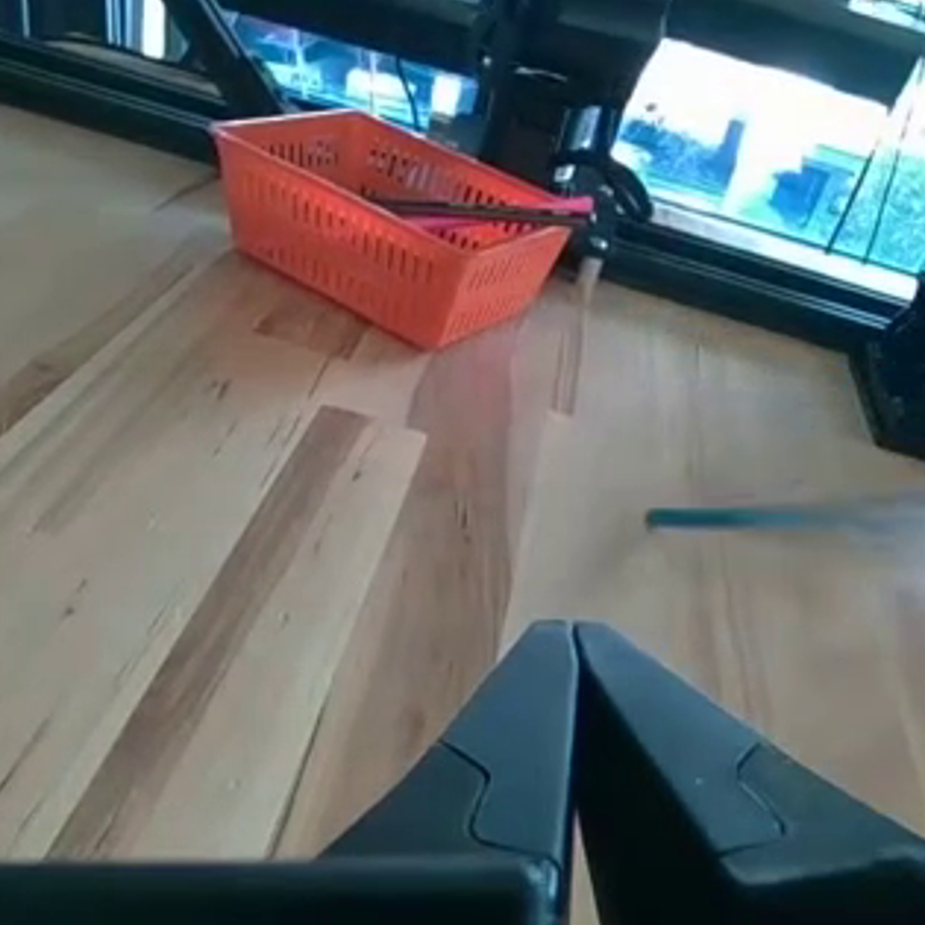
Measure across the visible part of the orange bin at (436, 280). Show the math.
Actual size: about 16.1 cm
Edge pixels: (221, 155), (536, 292)
Size in pixels = sqrt((536 - 221)^2 + (292 - 155)^2) = 344 px
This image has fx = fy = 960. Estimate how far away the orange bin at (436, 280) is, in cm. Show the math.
Depth = focal length * actual size / size in pixels = 960 * 16.1 / 344 = 44.9 cm
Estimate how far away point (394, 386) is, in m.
0.40
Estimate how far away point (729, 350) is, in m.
0.52
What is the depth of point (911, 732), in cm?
30.5
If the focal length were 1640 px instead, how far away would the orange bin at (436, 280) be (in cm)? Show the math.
Depth = focal length * actual size / size in pixels = 1640 * 16.1 / 344 = 76.8 cm
